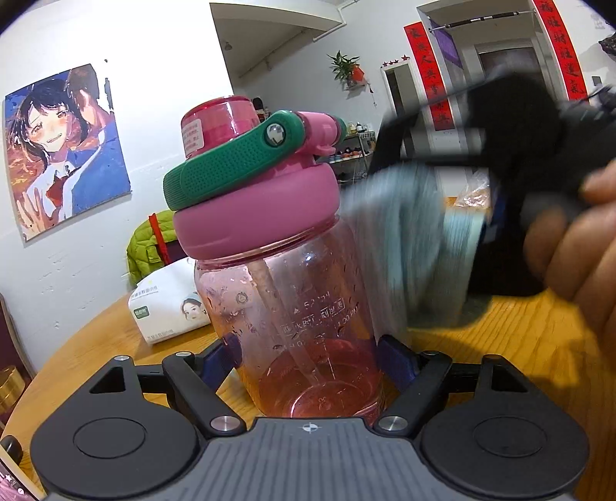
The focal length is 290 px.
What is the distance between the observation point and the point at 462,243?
122mm

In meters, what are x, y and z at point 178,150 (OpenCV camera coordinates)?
(-0.639, -0.584, 1.199)

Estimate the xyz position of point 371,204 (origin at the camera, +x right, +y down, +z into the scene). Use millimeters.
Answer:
(27, -29, 122)

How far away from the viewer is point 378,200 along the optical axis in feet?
0.399

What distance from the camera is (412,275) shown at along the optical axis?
131mm

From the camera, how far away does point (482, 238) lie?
119 mm

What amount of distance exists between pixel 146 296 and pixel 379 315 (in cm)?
28.3

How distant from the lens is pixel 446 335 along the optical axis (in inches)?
8.20

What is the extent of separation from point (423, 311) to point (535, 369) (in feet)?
0.343

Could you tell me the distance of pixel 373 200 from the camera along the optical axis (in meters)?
0.122

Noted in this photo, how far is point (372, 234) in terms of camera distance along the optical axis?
124 millimetres

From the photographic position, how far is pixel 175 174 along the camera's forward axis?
0.094 metres

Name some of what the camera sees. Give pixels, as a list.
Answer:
- bottle [292,308]

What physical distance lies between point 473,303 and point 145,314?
327 mm

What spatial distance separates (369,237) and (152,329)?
29.3 cm
